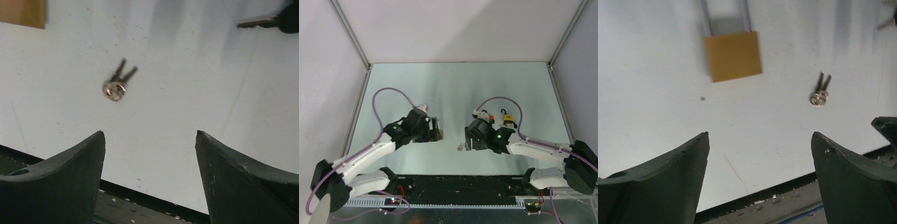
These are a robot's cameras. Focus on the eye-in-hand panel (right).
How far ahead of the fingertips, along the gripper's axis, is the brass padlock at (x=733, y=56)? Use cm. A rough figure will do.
9
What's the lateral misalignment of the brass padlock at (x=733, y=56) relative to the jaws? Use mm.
28 left
